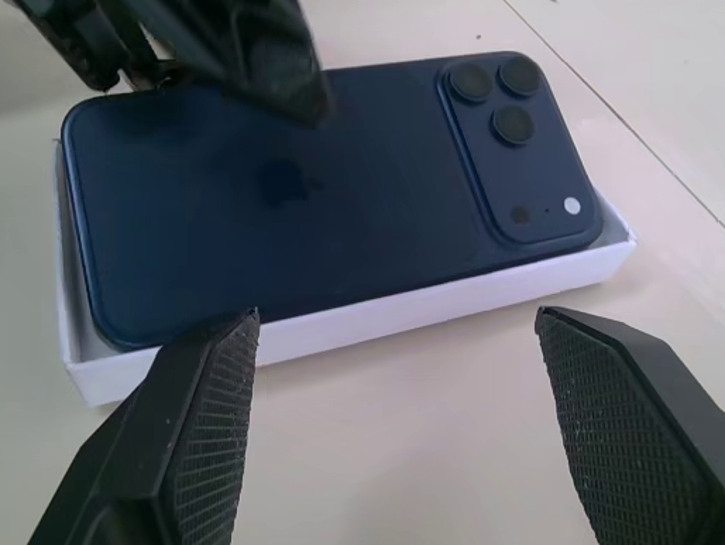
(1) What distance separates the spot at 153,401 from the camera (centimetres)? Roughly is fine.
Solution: 7
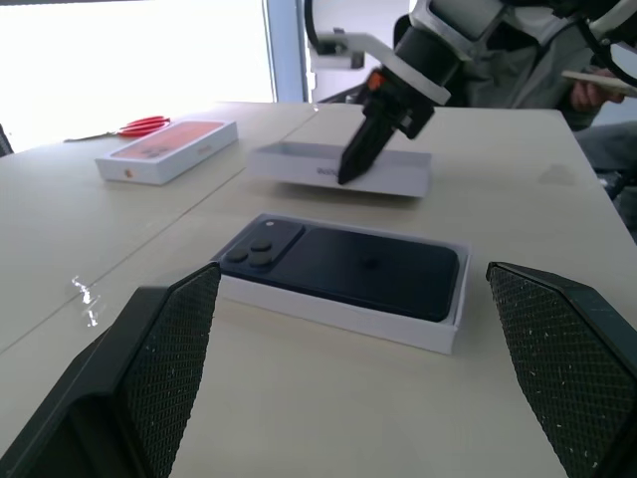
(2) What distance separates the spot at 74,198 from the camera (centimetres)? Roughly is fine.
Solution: 42
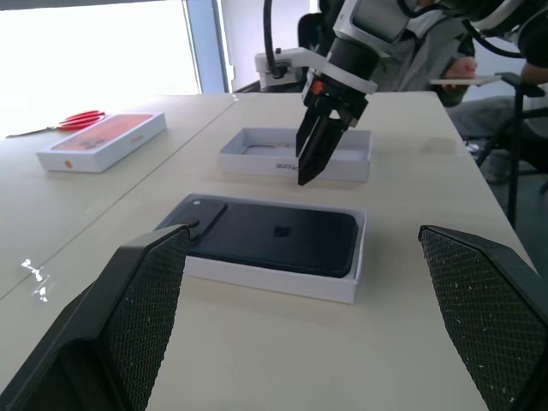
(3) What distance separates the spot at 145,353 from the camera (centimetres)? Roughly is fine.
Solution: 7
